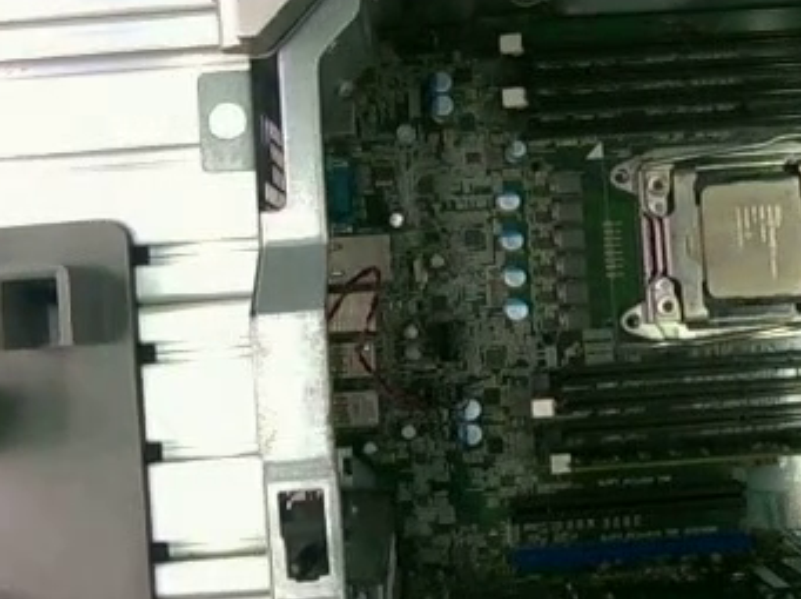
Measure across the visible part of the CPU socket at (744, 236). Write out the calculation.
Actual size: about 7.3 cm
Edge pixels: (737, 146), (753, 335)
Apparent size = sqrt((753 - 737)^2 + (335 - 146)^2) = 190 px
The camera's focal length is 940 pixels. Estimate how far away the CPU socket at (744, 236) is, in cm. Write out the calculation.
Depth = focal length * actual size / apparent size = 940 * 7.3 / 190 = 36.1 cm
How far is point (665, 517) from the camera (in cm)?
35.5
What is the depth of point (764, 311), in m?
0.356
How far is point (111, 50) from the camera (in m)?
0.377
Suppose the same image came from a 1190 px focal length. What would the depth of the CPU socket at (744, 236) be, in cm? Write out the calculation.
Depth = focal length * actual size / apparent size = 1190 * 7.3 / 190 = 45.7 cm
